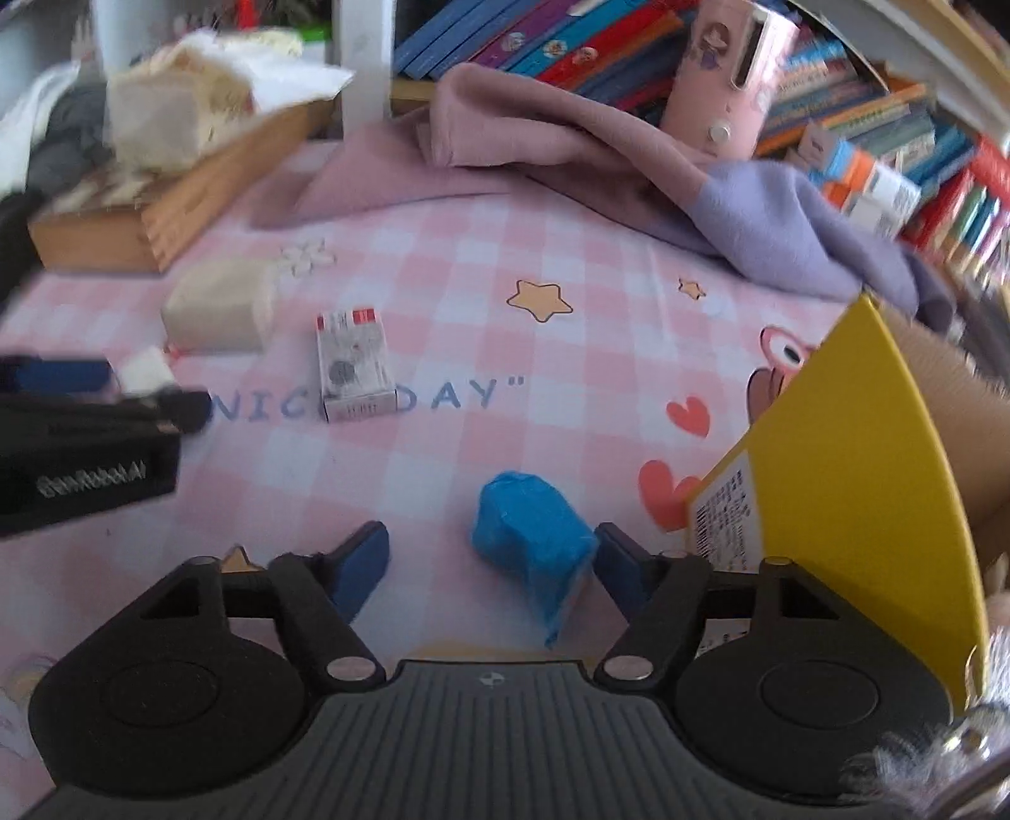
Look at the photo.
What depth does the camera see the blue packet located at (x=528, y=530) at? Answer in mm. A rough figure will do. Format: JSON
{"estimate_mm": 126}
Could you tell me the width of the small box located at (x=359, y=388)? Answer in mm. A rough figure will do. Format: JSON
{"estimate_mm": 29}
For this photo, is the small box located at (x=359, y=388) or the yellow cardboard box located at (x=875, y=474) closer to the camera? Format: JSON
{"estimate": "yellow cardboard box"}
